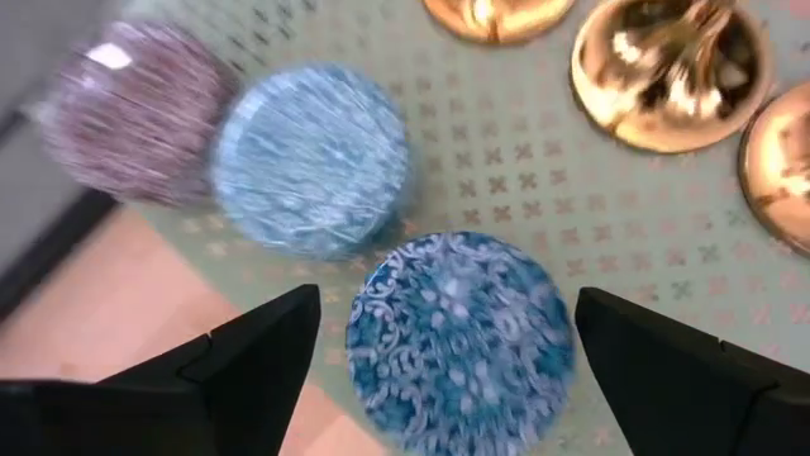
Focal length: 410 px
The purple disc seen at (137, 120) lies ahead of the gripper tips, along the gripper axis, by 41 mm.
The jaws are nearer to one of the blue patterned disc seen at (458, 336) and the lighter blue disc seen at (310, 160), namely the blue patterned disc.
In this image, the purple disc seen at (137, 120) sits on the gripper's left.
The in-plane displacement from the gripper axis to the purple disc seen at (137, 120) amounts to 99 mm to the left and 44 mm up.
